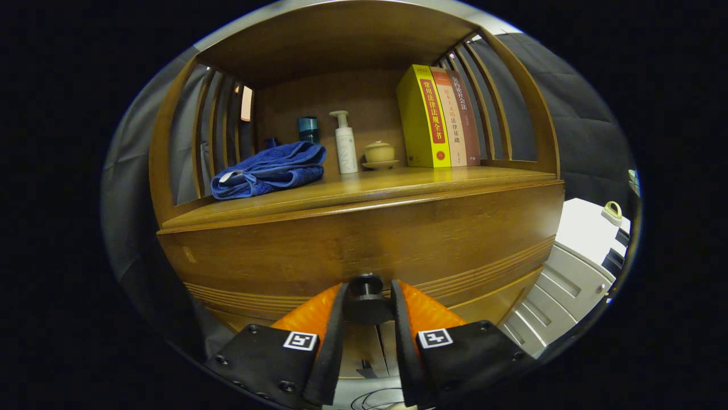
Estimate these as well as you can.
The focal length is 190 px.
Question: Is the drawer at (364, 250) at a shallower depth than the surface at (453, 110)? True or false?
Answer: True.

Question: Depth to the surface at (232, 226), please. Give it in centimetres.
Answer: Approximately 13.7 centimetres.

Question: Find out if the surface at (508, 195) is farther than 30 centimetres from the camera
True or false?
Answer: False.

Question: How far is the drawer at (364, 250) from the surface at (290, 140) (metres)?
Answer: Roughly 0.453 metres in a straight line.

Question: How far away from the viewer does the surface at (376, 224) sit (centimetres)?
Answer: About 14.6 centimetres from the camera.

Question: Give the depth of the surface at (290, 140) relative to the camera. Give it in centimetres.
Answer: Roughly 44.9 centimetres from the viewpoint.

